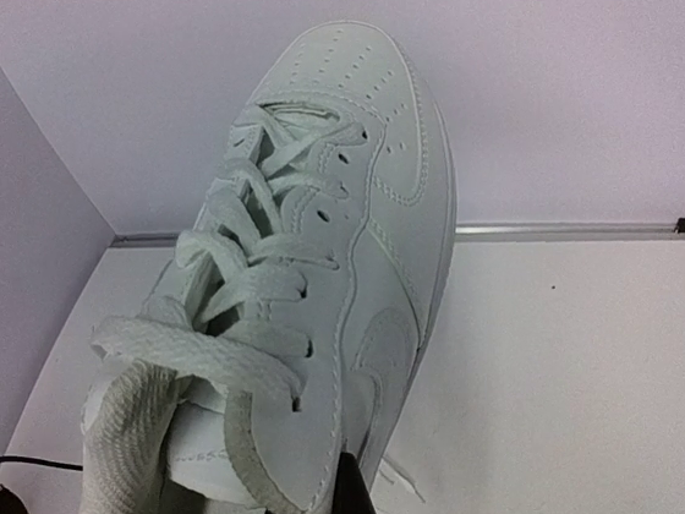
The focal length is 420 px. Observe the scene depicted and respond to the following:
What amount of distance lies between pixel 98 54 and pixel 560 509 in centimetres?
86.5

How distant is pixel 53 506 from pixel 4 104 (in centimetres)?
69.5

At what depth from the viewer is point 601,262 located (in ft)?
1.728

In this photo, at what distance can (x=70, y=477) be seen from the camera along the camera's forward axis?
47.1cm

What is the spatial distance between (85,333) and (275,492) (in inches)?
29.22

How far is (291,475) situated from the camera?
6.8cm

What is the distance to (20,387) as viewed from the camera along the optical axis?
0.597 metres

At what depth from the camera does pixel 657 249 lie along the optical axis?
0.513 m

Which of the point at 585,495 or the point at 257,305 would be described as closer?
the point at 257,305

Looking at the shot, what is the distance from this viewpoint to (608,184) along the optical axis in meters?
0.547

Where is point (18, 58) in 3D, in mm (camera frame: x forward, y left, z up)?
(540, 575, 360)

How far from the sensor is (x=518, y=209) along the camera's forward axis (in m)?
0.623

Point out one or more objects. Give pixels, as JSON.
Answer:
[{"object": "raised shoe", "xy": [355, 244]}]

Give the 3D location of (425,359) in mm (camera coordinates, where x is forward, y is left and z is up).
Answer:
(502, -102, -125)

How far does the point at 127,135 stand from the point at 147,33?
216 millimetres

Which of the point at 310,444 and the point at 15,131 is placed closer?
the point at 310,444

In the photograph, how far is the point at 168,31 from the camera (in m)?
0.495
